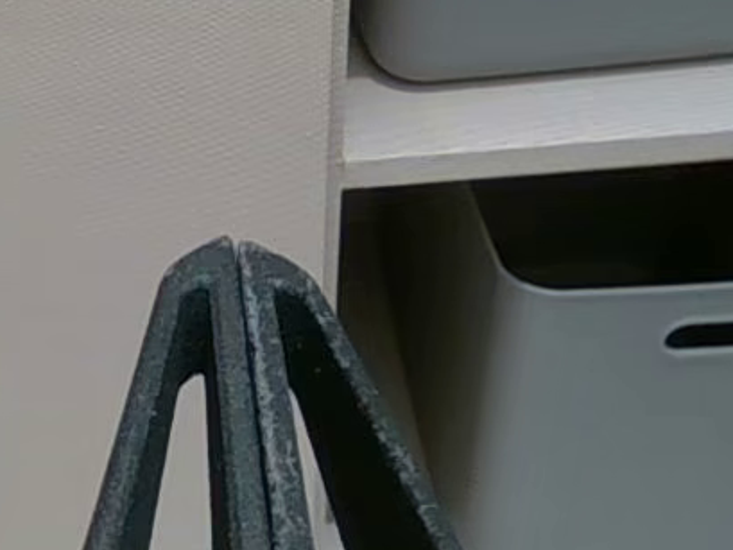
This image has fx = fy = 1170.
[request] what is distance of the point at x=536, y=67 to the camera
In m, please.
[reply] About 0.575 m.
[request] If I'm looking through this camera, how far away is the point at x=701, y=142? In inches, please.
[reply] About 22.3 in.
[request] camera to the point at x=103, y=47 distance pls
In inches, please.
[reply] About 17.6 in.
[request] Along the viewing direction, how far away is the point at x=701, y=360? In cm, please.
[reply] About 68.4 cm.
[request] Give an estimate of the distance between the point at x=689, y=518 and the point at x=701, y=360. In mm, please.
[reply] About 158 mm.
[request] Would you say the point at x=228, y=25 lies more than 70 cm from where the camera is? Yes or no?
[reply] No.
